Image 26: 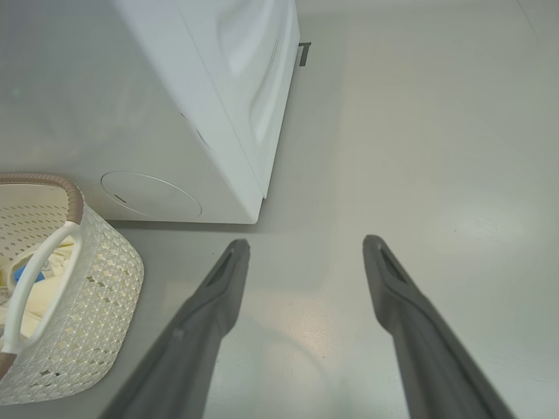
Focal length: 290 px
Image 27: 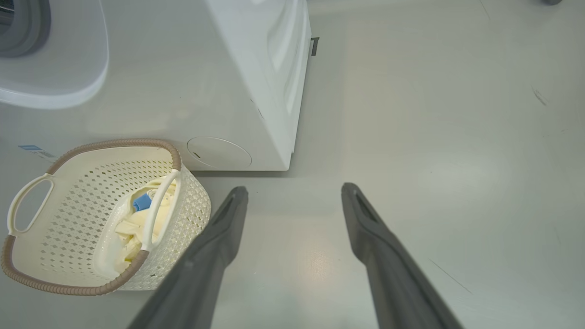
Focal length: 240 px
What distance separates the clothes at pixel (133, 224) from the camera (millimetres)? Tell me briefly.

Roughly 373 millimeters from the viewpoint.

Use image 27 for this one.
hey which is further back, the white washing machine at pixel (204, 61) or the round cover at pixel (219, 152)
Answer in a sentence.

The round cover is the more distant one.

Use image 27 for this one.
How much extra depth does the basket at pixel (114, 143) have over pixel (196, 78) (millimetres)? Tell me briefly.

Estimated 140 millimeters.

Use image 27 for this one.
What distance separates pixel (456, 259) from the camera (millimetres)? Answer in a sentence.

I'd say 317 millimeters.

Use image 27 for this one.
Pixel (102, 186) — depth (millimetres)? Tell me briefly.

475 millimeters, roughly.

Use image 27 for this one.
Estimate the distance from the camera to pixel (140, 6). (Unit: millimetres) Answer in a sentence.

It's roughly 190 millimeters from the lens.

